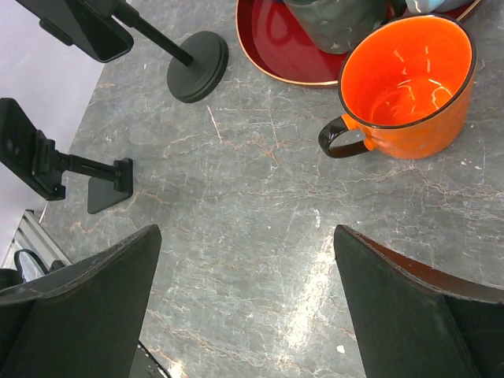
Which way must you shift to be aligned with the red tray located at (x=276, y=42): left or right?

right

After a 100 mm push forward along its pointing axis, is the end effector still shy of the black round phone stand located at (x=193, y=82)?

yes

How much approach distance remains between the fingertips and the red tray? Use millimetres. Leave out the unit.

314

left shift needed to align gripper with the black round phone stand?

yes

